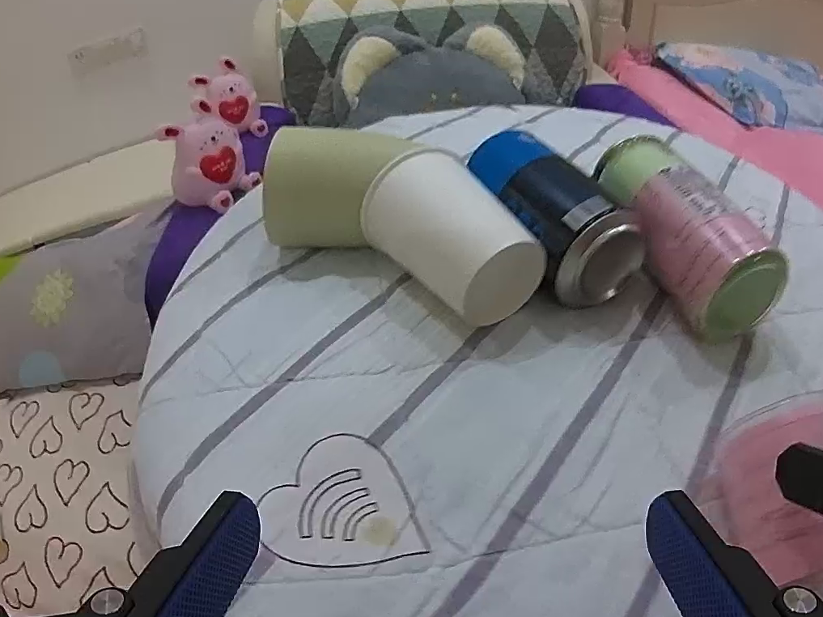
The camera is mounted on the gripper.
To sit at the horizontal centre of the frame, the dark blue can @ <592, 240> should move left.
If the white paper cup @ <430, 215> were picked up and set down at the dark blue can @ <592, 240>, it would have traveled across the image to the right.
